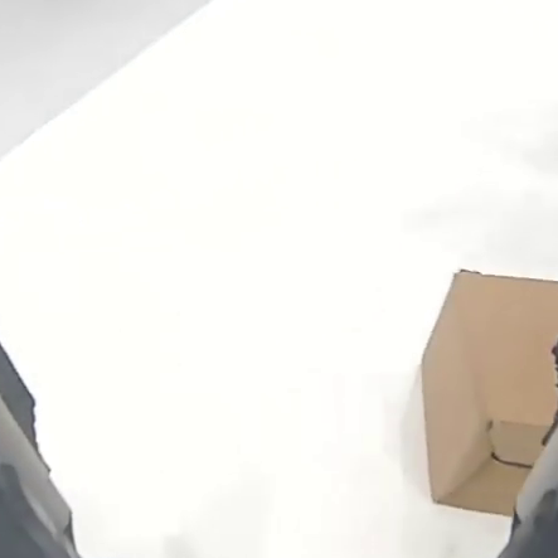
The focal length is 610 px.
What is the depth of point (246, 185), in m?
0.438
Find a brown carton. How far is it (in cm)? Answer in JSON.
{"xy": [486, 362], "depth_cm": 25.5}
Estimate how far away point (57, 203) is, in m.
0.417
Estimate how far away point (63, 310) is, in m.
0.361
